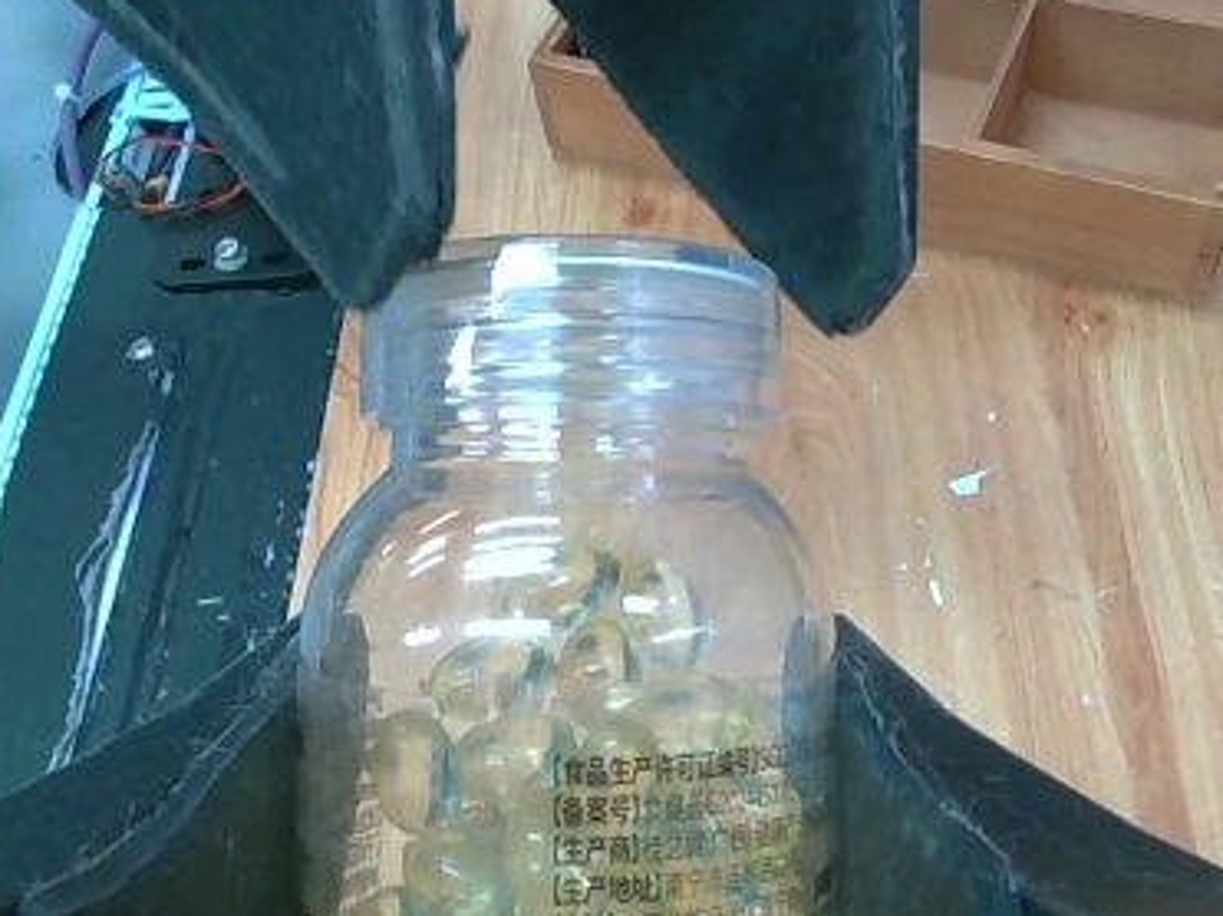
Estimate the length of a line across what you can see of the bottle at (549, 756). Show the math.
True size ≈ 4.4 cm
Edges: (304, 756), (829, 756)
Size in the image = 829 - 304 = 525 px
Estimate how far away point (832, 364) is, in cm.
45.3
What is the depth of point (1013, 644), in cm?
38.7
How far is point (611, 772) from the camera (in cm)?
9.7
